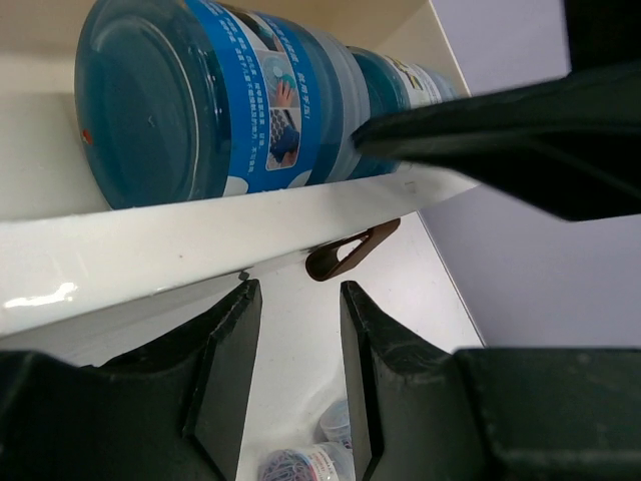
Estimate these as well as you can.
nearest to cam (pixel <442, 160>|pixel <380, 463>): Pixel <380, 463>.
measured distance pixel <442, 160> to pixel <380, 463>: 72 mm.
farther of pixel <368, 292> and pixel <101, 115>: Pixel <368, 292>.
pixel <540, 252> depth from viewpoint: 593 mm.
